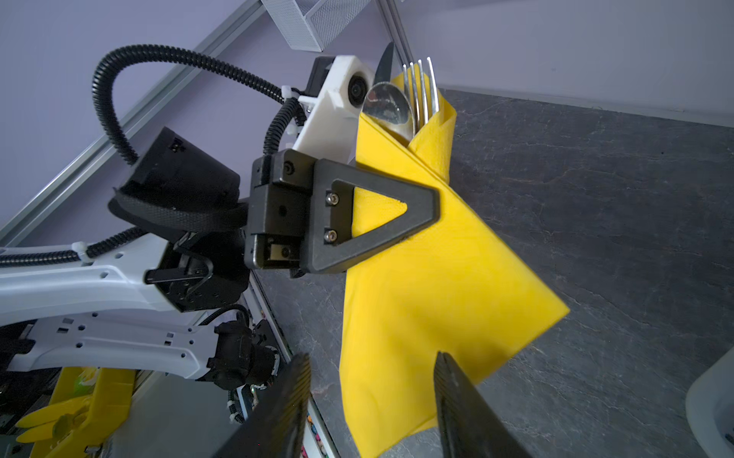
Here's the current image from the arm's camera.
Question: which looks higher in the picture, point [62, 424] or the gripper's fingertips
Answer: In the picture, the gripper's fingertips appear higher than point [62, 424].

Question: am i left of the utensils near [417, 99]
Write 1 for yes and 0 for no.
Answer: 1

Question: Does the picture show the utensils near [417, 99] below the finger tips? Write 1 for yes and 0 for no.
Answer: 0.

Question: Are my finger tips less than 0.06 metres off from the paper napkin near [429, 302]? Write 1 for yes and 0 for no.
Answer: 1

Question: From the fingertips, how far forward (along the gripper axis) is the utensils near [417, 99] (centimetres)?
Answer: The utensils near [417, 99]: 9.4 centimetres.

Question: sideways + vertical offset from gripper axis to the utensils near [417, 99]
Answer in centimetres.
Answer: Move the gripper 2.8 centimetres to the right and 7.9 centimetres up.

